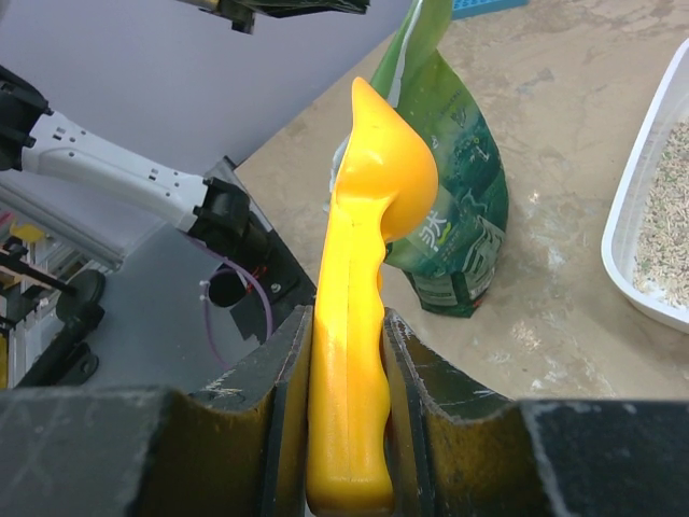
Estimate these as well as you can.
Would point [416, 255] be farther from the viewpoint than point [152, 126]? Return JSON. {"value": false}
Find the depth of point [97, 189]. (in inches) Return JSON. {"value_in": 20}
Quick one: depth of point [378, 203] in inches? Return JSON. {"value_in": 7}
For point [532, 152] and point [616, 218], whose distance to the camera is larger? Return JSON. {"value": "point [532, 152]"}
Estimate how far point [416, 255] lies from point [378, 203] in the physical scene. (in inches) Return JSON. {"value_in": 8}
